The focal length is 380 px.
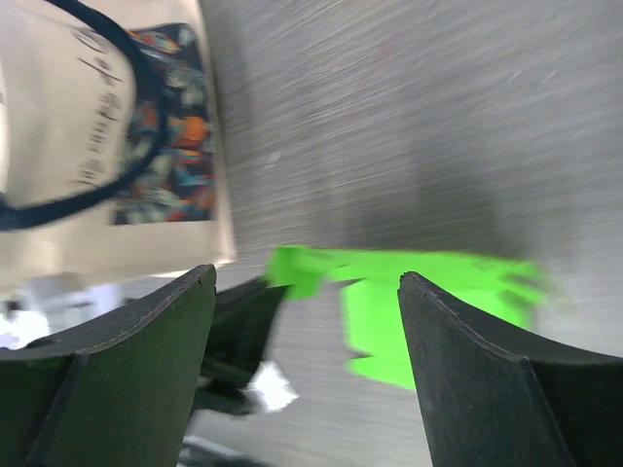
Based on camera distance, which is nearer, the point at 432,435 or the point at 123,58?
the point at 432,435

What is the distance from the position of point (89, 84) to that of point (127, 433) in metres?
0.276

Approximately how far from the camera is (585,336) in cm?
26.0

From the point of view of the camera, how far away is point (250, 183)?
432mm

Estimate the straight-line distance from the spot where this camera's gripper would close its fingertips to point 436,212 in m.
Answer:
0.194

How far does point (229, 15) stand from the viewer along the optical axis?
414 mm

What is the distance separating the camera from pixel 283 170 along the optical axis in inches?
15.72

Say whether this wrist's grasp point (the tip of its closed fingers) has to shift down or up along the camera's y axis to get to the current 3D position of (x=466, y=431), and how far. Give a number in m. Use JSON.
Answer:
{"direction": "down", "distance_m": 0.027}

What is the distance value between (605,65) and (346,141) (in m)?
0.192

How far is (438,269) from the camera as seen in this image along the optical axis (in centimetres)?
31.0

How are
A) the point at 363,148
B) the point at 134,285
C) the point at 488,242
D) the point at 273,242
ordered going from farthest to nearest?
the point at 134,285 > the point at 273,242 > the point at 363,148 > the point at 488,242

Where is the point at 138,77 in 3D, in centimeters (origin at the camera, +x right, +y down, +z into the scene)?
(-14.4, -12.9, 31.3)

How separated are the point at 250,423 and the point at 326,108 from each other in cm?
40.1

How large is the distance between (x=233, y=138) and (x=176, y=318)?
35.8 cm

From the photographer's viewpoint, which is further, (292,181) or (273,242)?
(273,242)

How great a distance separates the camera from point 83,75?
0.272 metres

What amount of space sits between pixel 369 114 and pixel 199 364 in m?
0.265

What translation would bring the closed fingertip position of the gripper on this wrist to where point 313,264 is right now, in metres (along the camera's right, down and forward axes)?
(0.004, 0.007, 0.155)

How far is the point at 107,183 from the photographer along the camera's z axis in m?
0.284

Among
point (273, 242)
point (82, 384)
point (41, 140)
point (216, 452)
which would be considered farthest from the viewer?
point (216, 452)

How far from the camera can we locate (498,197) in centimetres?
28.0

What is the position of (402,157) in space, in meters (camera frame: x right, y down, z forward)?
(0.075, -0.064, 0.320)

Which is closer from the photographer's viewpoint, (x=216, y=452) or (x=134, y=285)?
(x=216, y=452)

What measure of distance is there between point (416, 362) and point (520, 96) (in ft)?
0.732

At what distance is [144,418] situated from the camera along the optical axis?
9.0 centimetres

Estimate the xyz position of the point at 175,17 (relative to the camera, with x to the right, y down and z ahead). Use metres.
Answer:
(-0.153, -0.240, 0.420)

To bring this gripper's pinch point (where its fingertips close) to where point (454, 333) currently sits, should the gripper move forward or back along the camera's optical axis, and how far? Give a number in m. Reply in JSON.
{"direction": "back", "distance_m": 0.056}
